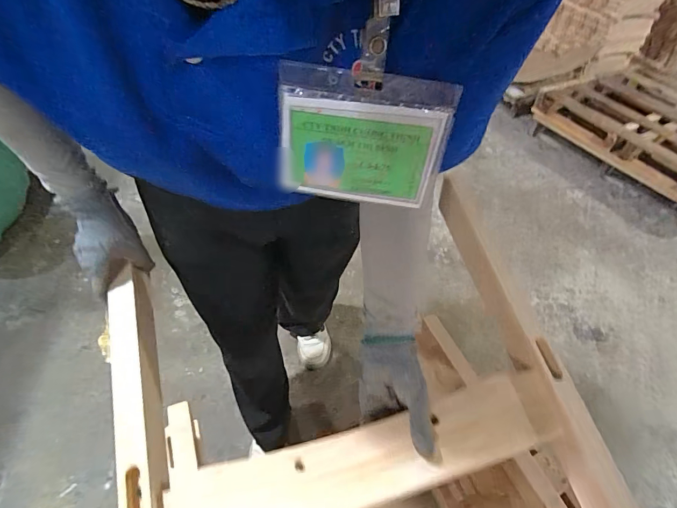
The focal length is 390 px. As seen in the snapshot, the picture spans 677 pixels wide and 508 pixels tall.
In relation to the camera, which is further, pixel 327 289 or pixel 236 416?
pixel 236 416

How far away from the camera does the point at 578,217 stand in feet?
5.43

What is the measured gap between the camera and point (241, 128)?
0.26 metres

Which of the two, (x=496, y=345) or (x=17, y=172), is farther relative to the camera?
(x=17, y=172)

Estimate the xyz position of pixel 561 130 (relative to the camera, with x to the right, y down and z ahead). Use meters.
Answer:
(1.184, -0.653, 2.024)

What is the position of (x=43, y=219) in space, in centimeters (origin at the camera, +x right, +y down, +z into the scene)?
(-102.6, -11.9, 138.1)

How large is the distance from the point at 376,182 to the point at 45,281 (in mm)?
1411

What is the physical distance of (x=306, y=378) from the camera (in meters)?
1.12

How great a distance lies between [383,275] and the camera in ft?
1.37

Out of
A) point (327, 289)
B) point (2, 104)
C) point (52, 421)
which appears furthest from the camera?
point (52, 421)

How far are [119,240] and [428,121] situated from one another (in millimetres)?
412

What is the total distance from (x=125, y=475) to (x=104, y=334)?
0.88 metres

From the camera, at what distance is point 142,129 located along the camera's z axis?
0.27 m

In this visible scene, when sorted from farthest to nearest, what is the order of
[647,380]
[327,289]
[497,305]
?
1. [647,380]
2. [327,289]
3. [497,305]

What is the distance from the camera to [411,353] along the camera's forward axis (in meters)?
0.44

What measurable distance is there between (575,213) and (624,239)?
0.23m

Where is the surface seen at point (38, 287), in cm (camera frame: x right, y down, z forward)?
(-94.8, 10.7, 125.5)

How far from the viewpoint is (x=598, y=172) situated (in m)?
1.87

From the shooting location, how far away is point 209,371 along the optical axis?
1103mm

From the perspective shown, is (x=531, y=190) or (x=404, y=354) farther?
(x=531, y=190)

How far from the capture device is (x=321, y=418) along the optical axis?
1.01 meters

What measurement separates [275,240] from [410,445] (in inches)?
13.08

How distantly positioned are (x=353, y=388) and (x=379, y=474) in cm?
74.4
